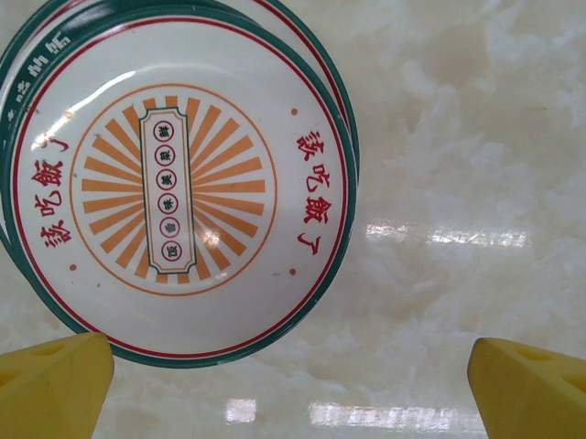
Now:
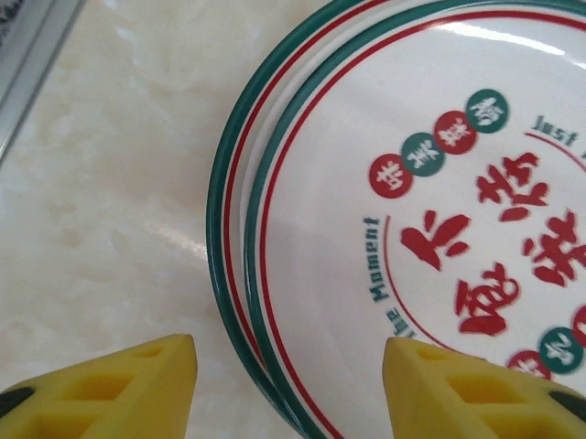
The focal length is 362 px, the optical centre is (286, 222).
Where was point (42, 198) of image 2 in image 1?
out of view
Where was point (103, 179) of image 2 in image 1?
out of view
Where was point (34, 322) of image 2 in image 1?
out of view
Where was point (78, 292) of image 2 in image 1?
out of view
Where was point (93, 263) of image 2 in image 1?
out of view
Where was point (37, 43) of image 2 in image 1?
out of view
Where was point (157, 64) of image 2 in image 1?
out of view
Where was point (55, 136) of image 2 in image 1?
out of view
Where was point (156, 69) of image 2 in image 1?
out of view
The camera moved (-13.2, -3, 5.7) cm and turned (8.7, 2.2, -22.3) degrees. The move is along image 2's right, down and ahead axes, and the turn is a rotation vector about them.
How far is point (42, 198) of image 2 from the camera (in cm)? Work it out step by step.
In image 1: out of view, so can't triangulate
Estimated depth ≈ 16.2 cm
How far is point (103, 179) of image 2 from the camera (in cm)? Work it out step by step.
In image 1: out of view, so can't triangulate
Estimated depth ≈ 16.3 cm
